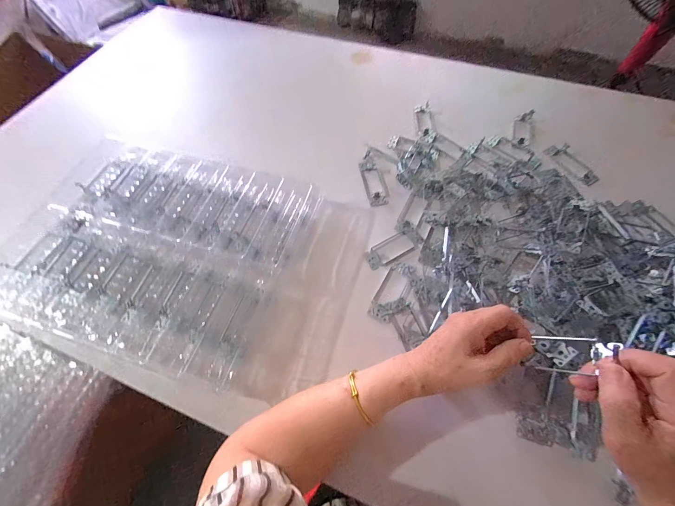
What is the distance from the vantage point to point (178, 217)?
1.636ft

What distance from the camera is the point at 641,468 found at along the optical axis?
25.4cm

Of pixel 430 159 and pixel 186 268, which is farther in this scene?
pixel 430 159

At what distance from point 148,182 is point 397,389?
537 millimetres

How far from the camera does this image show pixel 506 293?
456 mm

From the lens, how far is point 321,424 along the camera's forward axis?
327mm

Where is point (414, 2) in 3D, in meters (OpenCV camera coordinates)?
(0.540, -1.752, 2.066)

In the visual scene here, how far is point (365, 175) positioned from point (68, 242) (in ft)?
1.719

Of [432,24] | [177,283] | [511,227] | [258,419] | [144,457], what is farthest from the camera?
[432,24]

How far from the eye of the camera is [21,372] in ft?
1.545

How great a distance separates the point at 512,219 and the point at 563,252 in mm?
93

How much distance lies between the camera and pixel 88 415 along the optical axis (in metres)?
0.506

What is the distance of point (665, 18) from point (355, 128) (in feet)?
3.225

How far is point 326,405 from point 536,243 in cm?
42.2

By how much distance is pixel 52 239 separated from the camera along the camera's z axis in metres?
0.486

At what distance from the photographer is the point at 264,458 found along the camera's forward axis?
306mm

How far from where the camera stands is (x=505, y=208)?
1.783 ft

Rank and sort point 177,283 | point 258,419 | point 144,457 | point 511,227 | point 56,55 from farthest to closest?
point 56,55 > point 144,457 > point 511,227 > point 177,283 > point 258,419

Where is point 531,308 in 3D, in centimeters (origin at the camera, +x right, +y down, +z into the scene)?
(28.3, 8.0, 43.3)

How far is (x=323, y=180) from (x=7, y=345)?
2.262 ft

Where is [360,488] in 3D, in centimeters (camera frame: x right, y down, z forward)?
(2.8, 28.6, 35.9)

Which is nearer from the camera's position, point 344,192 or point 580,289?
point 580,289

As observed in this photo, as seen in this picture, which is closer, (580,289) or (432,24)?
(580,289)
